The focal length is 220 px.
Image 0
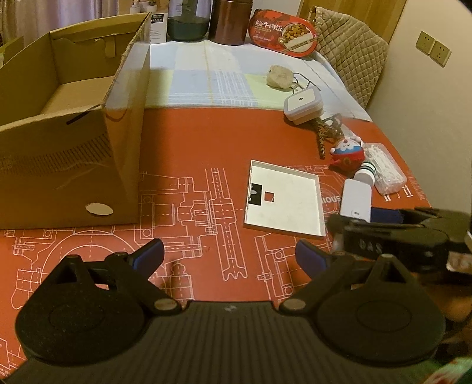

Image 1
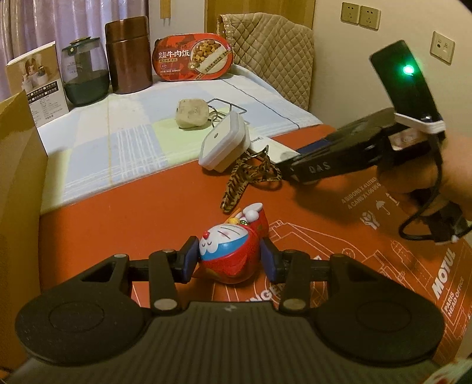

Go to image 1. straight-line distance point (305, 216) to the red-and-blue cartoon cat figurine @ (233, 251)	11.7 centimeters.
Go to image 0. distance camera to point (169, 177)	23.5 centimeters.
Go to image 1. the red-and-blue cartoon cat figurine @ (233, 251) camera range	12.9 centimeters.
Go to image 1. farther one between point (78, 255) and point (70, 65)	Point (70, 65).
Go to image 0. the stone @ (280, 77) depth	38.4 centimeters.
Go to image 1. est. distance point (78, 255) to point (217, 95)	39.8 centimeters.
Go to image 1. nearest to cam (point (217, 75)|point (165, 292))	Point (165, 292).
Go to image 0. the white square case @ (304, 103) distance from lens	30.7 centimeters.
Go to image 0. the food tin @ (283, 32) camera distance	52.0 centimeters.
